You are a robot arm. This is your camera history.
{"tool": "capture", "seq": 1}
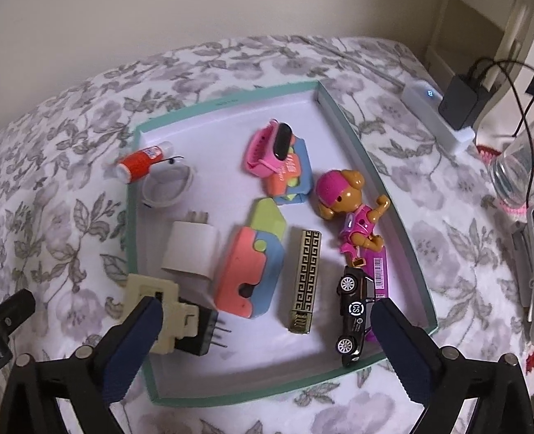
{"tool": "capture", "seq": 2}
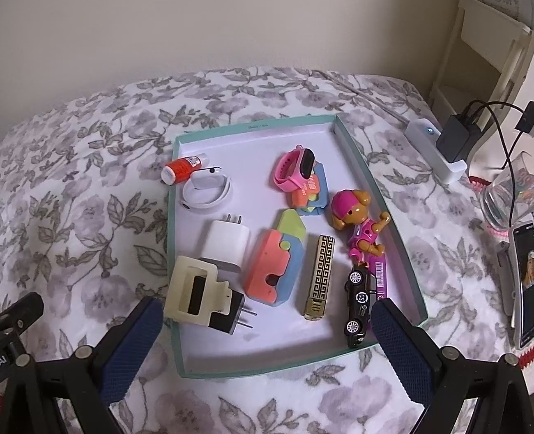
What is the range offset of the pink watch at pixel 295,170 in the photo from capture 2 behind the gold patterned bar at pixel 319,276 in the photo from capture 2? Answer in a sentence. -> Behind the gold patterned bar at pixel 319,276 in the photo from capture 2, at a greater camera distance, sits the pink watch at pixel 295,170 in the photo from capture 2, by 36 millimetres.
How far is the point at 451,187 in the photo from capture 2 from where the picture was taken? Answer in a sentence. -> The point at 451,187 in the photo from capture 2 is at a depth of 296 millimetres.
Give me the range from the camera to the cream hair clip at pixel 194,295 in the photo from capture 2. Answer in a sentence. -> The cream hair clip at pixel 194,295 in the photo from capture 2 is at a depth of 177 millimetres.
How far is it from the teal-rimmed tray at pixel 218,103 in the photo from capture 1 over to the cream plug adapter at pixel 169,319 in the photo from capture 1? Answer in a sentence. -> Between the teal-rimmed tray at pixel 218,103 in the photo from capture 1 and the cream plug adapter at pixel 169,319 in the photo from capture 1, the distance is 231 millimetres.
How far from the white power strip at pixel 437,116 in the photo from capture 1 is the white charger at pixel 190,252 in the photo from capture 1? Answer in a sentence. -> Measured in 3D, the distance from the white charger at pixel 190,252 in the photo from capture 1 to the white power strip at pixel 437,116 in the photo from capture 1 is 315 millimetres.
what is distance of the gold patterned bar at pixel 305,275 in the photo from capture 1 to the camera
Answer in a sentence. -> The distance from the camera to the gold patterned bar at pixel 305,275 in the photo from capture 1 is 178 millimetres.
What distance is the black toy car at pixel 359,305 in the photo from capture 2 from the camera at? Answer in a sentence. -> The distance between the lens and the black toy car at pixel 359,305 in the photo from capture 2 is 190 millimetres.
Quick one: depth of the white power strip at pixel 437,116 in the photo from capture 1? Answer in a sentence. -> The distance from the camera to the white power strip at pixel 437,116 in the photo from capture 1 is 244 millimetres.
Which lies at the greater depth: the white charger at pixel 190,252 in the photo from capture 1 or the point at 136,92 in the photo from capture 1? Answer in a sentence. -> Between the point at 136,92 in the photo from capture 1 and the white charger at pixel 190,252 in the photo from capture 1, the one that lies farther from the camera is the point at 136,92 in the photo from capture 1.
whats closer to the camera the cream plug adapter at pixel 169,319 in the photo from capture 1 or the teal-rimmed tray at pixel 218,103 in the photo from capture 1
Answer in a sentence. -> Comparing the cream plug adapter at pixel 169,319 in the photo from capture 1 with the teal-rimmed tray at pixel 218,103 in the photo from capture 1, the nearer to the camera is the cream plug adapter.
